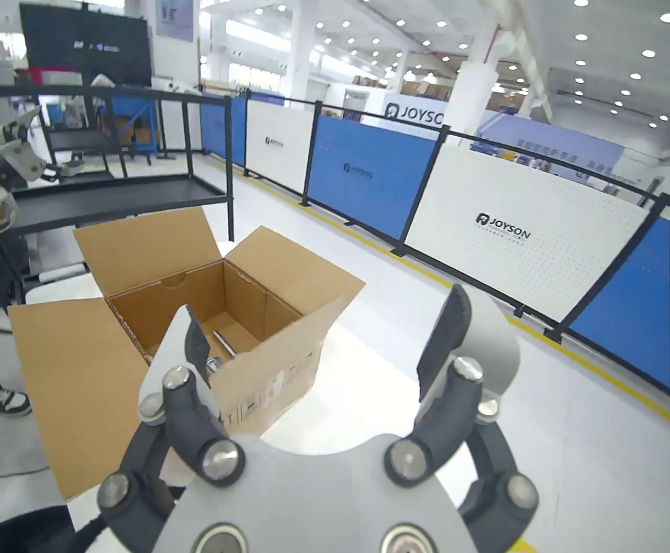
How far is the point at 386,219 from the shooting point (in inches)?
101.91

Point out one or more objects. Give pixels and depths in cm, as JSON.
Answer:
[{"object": "box", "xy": [151, 251], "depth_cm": 46.2}, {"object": "rod", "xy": [227, 346], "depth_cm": 53.4}]

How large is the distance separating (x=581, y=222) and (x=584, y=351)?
3.215ft

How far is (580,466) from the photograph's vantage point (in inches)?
42.41

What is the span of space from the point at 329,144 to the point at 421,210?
132.7cm

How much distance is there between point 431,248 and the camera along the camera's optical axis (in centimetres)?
226.0

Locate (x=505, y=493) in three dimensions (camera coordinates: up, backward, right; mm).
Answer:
(-53, -59, 45)

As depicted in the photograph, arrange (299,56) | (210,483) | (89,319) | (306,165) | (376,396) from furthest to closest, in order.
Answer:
1. (299,56)
2. (306,165)
3. (376,396)
4. (89,319)
5. (210,483)

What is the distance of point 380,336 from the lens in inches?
60.81

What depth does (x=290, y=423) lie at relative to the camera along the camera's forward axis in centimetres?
45.0

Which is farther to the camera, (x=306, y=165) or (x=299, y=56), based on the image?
(x=299, y=56)

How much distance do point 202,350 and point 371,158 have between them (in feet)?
9.001

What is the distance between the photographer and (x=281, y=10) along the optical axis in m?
3.785

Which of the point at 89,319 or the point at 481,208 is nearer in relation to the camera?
the point at 89,319

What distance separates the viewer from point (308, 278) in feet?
1.576

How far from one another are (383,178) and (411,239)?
0.686 metres

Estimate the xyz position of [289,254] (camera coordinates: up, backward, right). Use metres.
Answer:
(0.049, -0.522, -0.080)

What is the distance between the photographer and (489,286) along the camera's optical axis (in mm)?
2013
